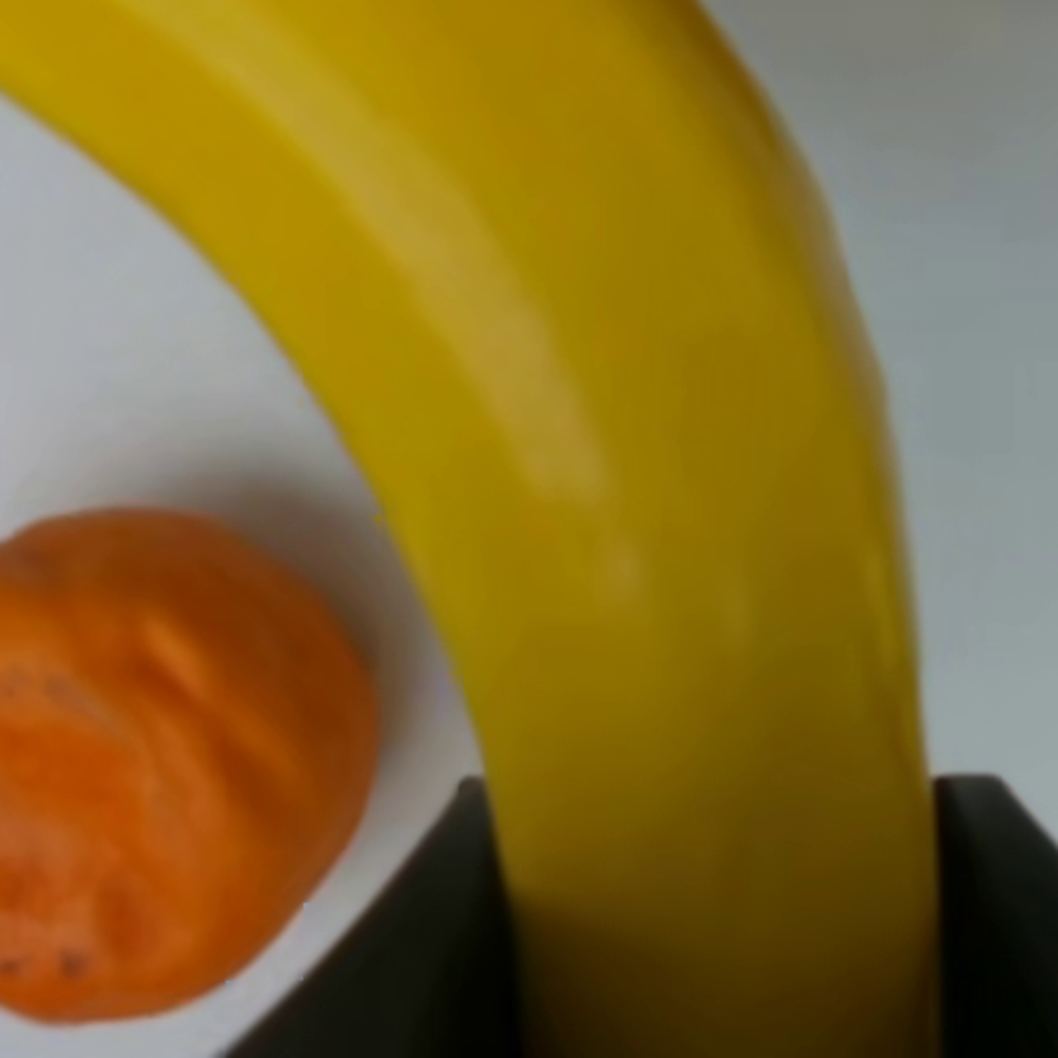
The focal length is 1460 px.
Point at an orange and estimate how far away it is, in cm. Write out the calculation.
Location: (110, 758)
Edges: (148, 510), (148, 1013)
Size in the image = 1013 - 510 = 503 px
True size ≈ 7.1 cm
Distance from the camera = focal length × true size / size in the image = 1460 × 7.1 / 503 = 20.6 cm
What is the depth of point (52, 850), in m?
0.198
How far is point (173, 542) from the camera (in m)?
0.209
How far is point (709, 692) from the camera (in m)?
0.085
